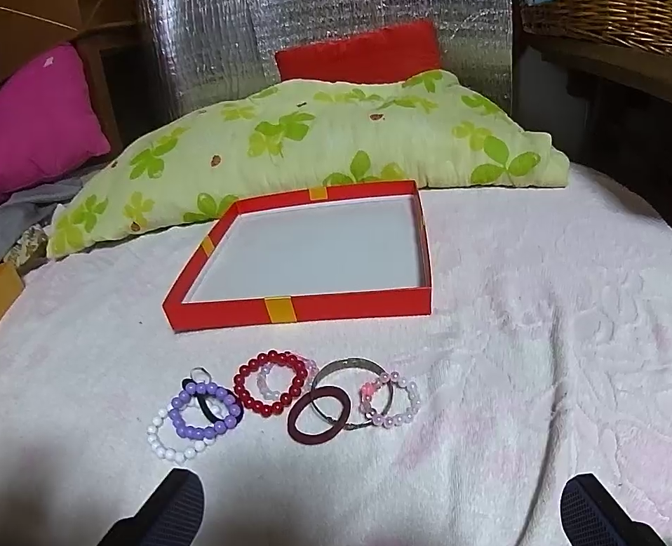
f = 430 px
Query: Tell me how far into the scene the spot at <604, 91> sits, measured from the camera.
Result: about 952mm
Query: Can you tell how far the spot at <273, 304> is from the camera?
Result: about 393mm
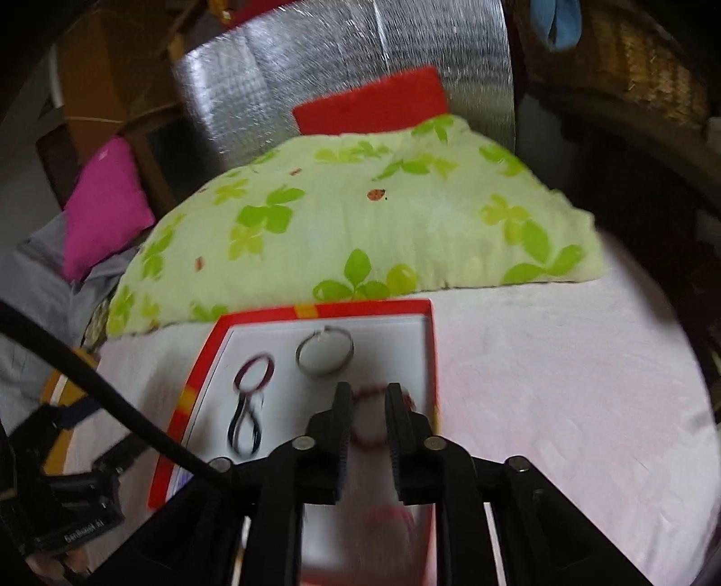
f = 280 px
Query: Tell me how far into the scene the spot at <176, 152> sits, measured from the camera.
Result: about 652mm
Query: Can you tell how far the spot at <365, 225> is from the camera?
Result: about 283mm
